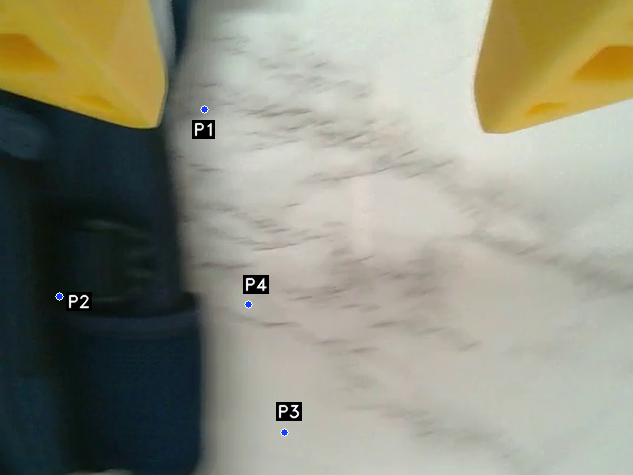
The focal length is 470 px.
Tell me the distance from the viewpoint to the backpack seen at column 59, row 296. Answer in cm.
16.9
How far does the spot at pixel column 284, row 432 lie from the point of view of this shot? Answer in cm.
23.7
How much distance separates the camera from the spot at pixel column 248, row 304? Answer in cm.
22.5
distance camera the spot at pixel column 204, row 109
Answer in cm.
20.8
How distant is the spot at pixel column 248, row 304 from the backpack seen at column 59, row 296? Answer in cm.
8.3
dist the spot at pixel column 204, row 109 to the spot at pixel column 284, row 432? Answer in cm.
16.2
